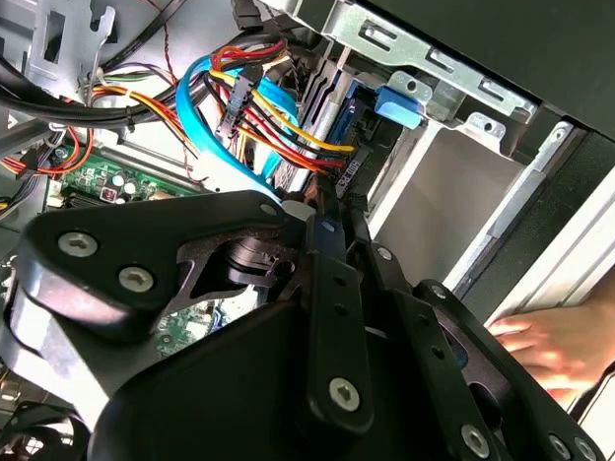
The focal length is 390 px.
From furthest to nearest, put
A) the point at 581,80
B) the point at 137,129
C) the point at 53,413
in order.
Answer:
the point at 53,413, the point at 137,129, the point at 581,80

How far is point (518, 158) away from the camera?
149mm

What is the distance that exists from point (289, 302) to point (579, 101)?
4.96 inches

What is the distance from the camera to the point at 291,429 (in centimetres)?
6.2

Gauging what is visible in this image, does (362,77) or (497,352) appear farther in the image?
(362,77)

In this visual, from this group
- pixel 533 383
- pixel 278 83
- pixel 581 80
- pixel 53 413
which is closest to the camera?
pixel 533 383

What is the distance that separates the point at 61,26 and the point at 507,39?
0.22m

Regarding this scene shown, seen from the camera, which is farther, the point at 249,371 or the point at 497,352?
the point at 497,352

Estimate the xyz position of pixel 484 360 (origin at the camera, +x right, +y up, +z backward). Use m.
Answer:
(0.045, -0.033, -0.099)

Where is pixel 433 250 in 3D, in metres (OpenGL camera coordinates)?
(0.075, -0.012, -0.231)

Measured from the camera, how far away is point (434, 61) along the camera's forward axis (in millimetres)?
131

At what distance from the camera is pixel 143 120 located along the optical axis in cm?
24.0

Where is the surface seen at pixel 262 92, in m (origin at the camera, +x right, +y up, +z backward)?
(-0.021, 0.066, -0.184)

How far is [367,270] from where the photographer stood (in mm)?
119

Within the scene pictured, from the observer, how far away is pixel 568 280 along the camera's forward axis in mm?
396

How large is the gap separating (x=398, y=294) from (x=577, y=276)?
0.39 metres

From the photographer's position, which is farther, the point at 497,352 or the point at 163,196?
the point at 163,196

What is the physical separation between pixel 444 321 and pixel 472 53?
0.09 m

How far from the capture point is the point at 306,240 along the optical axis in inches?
4.40

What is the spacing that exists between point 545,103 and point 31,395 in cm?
44.1

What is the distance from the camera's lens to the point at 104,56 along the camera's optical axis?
0.881 feet

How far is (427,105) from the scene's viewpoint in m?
0.15

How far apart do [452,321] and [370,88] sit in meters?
0.09
